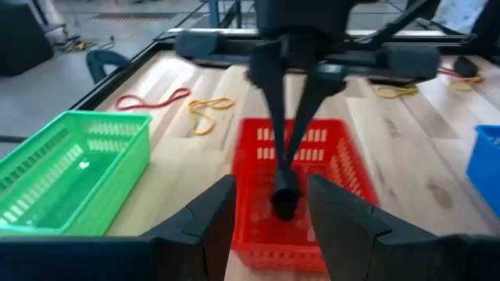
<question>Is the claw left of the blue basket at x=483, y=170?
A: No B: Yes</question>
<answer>B: Yes</answer>
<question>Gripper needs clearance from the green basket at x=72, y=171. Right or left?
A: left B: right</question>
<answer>B: right</answer>
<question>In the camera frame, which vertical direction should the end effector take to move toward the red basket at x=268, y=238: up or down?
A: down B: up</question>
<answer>A: down</answer>
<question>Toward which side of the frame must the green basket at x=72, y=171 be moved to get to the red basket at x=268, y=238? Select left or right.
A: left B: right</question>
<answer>B: right</answer>
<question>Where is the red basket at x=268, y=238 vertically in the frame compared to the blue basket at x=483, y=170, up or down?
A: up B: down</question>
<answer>B: down</answer>
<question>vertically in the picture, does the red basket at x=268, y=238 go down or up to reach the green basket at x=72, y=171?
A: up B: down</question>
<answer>A: up</answer>
